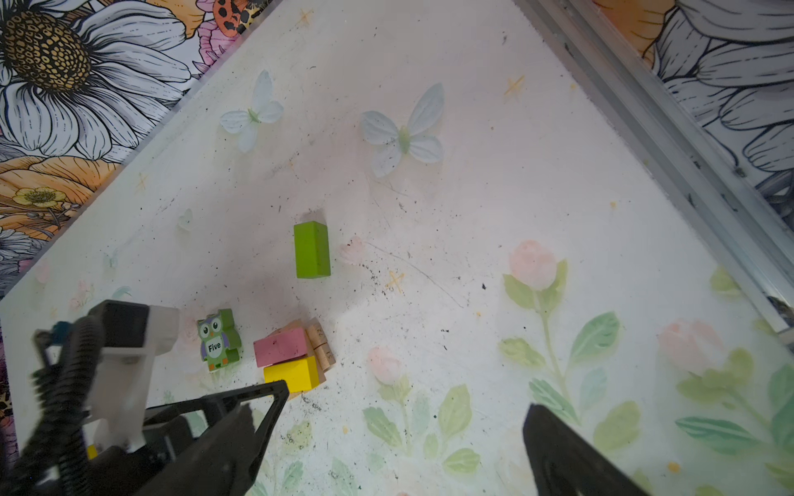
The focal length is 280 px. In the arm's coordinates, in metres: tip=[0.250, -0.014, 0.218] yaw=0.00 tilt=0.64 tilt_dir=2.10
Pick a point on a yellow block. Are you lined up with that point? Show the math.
Yellow block: pixel (299, 370)
Spot straight below the gripper: (456, 330)
Error right in the picture ≈ -0.160 m
Error up in the picture ≈ -0.042 m
Picture right, in the arm's axes = (cos(yaw), sin(yaw)) = (cos(0.00), sin(0.00)) = (1.000, 0.000)
Picture up, in the arm's axes = (-sin(yaw), cos(yaw)) = (0.000, 1.000)
Move = error right · picture right + error up · picture up = -0.160 · (1.000, 0.000) + (-0.042) · (0.000, 1.000) = (-0.160, -0.042) m
Target = tip + move = (0.250, -0.014) + (-0.160, -0.042) = (0.090, -0.056) m
Distance to move = √((-0.160)² + (-0.042)²) = 0.165 m
Lined up (within 0.02 m)? 0.165 ≥ 0.02, so no
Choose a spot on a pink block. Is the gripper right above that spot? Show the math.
Pink block: pixel (282, 346)
Spot straight below the gripper: (456, 330)
Error right in the picture ≈ -0.183 m
Error up in the picture ≈ -0.020 m
Picture right, in the arm's axes = (cos(yaw), sin(yaw)) = (cos(0.00), sin(0.00)) = (1.000, 0.000)
Picture up, in the arm's axes = (-sin(yaw), cos(yaw)) = (0.000, 1.000)
Move = error right · picture right + error up · picture up = -0.183 · (1.000, 0.000) + (-0.020) · (0.000, 1.000) = (-0.183, -0.020) m
Target = tip + move = (0.250, -0.014) + (-0.183, -0.020) = (0.067, -0.034) m
Distance to move = √((-0.183)² + (-0.020)²) = 0.184 m
Lined up (within 0.02 m)? 0.184 ≥ 0.02, so no
